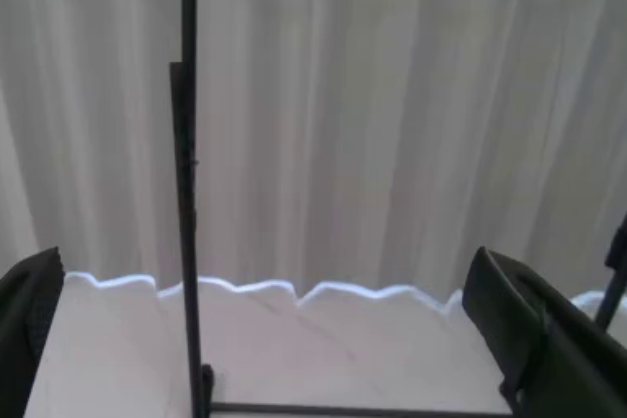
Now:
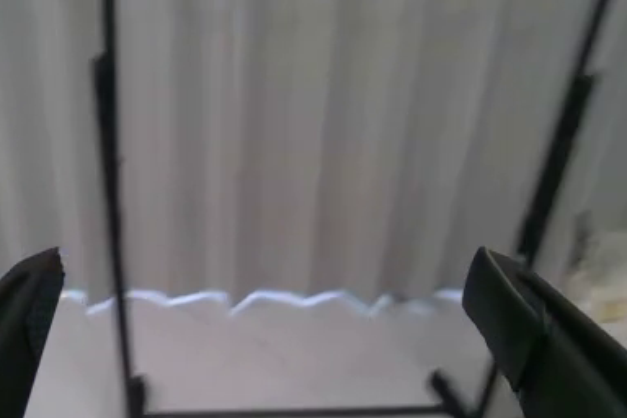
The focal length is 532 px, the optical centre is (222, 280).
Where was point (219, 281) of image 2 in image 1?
[289, 271]
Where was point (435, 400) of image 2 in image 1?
[506, 409]
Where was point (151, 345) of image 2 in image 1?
[218, 334]
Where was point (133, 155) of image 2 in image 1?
[206, 146]
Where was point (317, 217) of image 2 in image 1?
[392, 211]
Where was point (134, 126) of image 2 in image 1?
[209, 117]
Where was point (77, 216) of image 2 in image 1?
[151, 204]
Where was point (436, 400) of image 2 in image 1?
[507, 409]
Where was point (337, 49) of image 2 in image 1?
[421, 38]
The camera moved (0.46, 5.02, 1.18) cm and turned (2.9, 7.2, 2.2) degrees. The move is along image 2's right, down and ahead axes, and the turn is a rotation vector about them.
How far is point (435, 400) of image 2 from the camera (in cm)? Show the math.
Match in image 1: (506, 409)
Lens distortion: small
Corrected for the turn = (506, 409) rotated by (-2.9, -7.2, -2.2) degrees = (433, 420)
Shift in y = 420 − 400 = 20 px
Pixels from centre = 420 − 280 = 140 px
Depth = (focal length × move down − pixels from centre × move ahead) / shift = (532 × 5.02 − 140 × 1.18) / 20 = (2670.64 − 165.2) / 20 = 2505.44 / 20 = 125.3 cm
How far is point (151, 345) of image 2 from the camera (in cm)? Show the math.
Match in image 1: (218, 334)
Lens distortion: small
Corrected for the turn = (218, 334) rotated by (-2.9, -7.2, -2.2) degrees = (153, 363)
Shift in y = 363 − 345 = 18 px
Pixels from centre = 363 − 280 = 83 px
Depth = (focal length × move down − pixels from centre × move ahead) / shift = (532 × 5.02 − 83 × 1.18) / 18 = (2670.64 − 97.94) / 18 = 2572.7 / 18 = 142.9 cm
